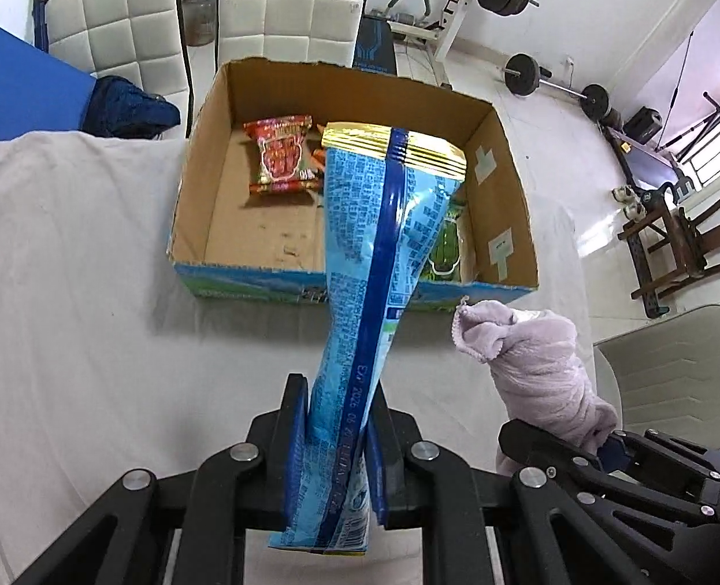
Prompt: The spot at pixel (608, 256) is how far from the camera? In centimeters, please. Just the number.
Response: 155.6

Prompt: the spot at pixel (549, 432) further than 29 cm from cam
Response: No.

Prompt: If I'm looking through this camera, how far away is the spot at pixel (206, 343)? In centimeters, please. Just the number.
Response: 32.4

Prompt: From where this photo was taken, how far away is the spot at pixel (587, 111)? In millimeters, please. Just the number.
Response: 2026

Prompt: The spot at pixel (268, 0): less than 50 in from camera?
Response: Yes.

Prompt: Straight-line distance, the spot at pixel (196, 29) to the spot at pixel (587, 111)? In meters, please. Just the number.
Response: 2.693

